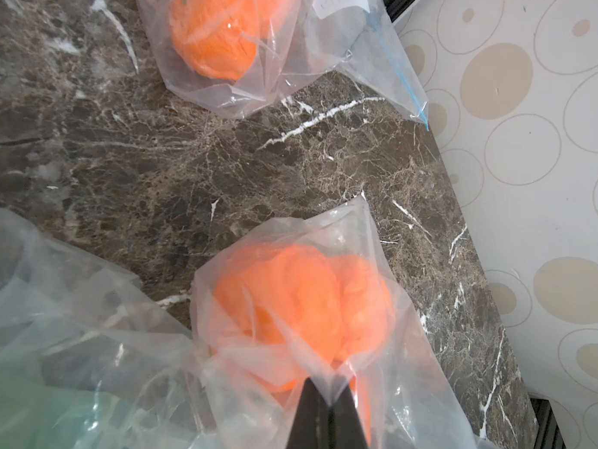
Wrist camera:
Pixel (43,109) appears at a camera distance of 18.2 cm.
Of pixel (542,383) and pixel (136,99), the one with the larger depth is pixel (542,383).
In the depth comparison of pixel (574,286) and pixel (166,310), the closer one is pixel (166,310).
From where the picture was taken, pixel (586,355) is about 42.5 cm away.
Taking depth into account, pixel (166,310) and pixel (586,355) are 61.3 cm apart.
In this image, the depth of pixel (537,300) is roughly 46.3 cm.
